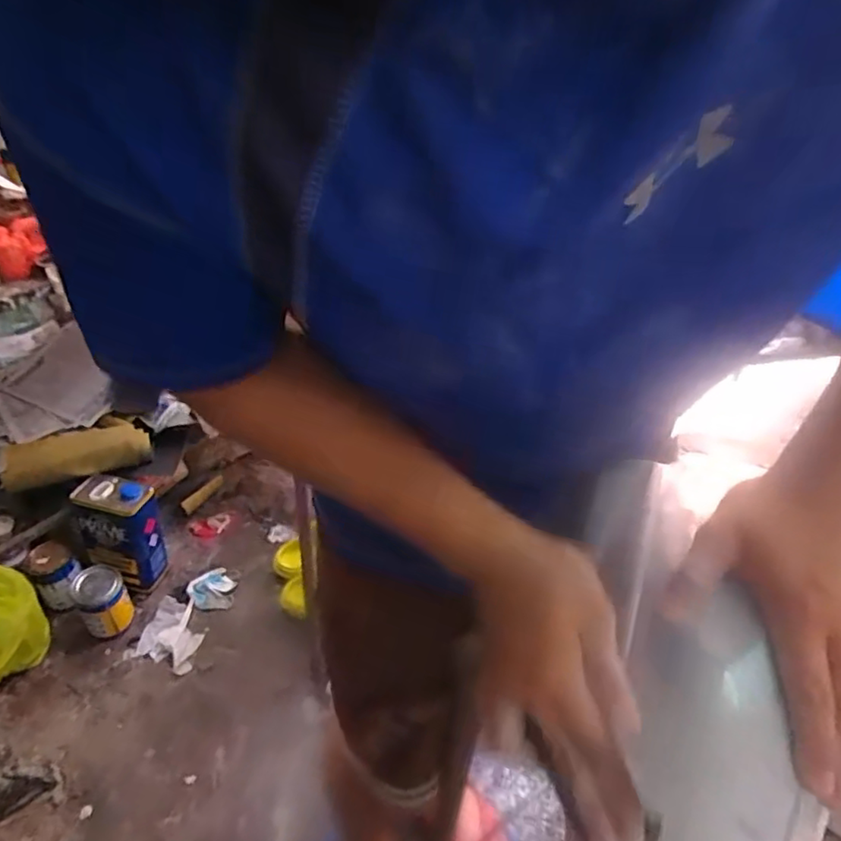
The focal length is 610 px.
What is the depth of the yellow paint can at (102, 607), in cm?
134.8
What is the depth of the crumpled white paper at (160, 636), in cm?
134.3
